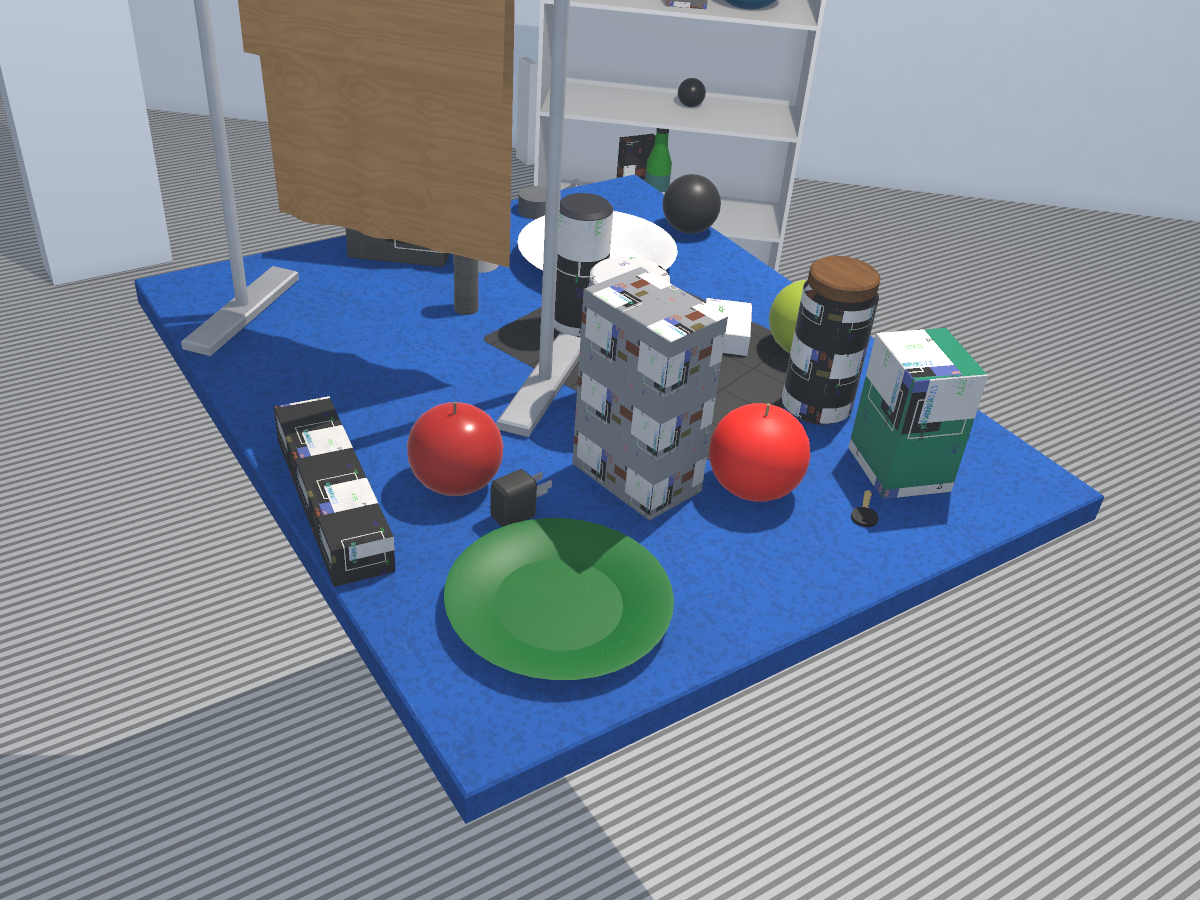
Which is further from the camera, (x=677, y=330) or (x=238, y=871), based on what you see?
(x=238, y=871)

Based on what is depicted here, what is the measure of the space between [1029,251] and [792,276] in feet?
2.544

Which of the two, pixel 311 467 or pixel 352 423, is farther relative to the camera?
pixel 352 423

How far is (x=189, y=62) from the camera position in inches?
147.86

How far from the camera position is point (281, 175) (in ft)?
3.495

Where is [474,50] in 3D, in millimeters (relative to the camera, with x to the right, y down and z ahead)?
(-97, -309, 906)

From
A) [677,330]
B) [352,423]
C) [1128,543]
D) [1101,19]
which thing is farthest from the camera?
[1101,19]

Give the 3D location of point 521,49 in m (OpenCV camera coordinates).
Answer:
(-0.242, -1.236, 3.614)

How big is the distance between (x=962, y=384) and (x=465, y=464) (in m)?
0.397

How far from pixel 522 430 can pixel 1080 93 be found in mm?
3097

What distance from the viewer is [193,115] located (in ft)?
12.631

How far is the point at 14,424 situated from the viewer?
2482mm

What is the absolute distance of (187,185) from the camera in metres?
3.438

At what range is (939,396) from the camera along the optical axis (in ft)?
3.048

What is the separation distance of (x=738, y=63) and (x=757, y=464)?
6.888 feet

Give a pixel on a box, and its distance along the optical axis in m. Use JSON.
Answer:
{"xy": [334, 492], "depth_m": 0.890}

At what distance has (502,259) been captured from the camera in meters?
1.032

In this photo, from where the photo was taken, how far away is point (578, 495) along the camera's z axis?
0.964m

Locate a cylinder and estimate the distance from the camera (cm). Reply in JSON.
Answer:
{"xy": [465, 285], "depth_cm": 115.9}
